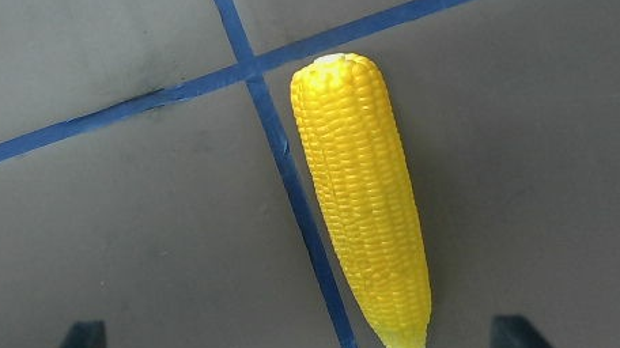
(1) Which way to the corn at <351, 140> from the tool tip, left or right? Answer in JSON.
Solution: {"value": "right"}
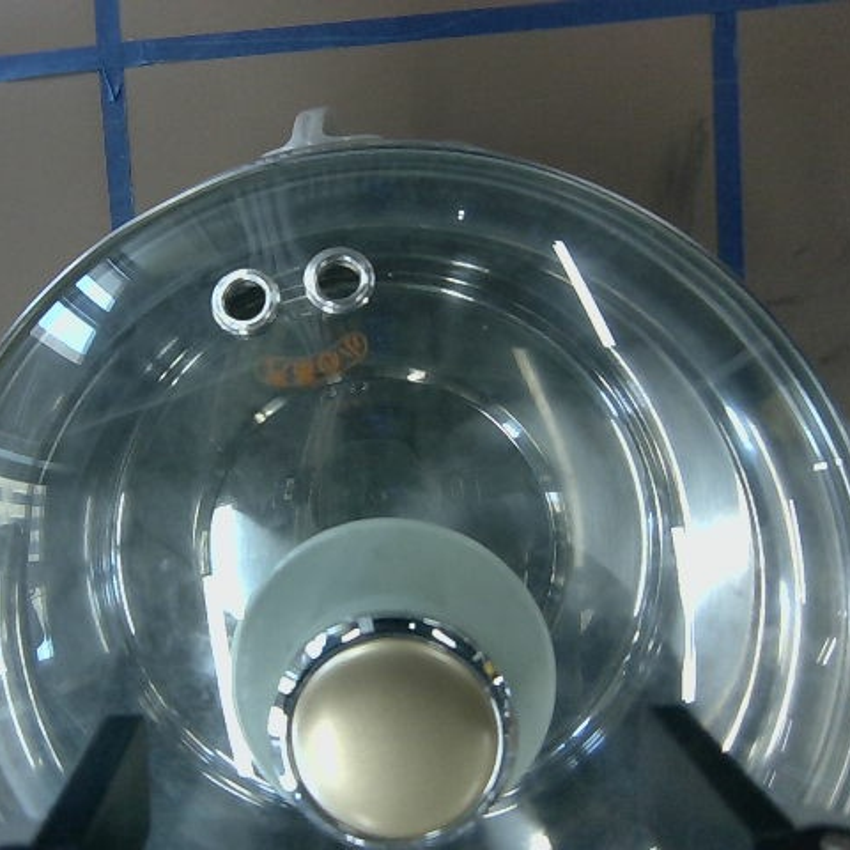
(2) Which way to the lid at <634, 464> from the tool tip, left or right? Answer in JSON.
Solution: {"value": "right"}
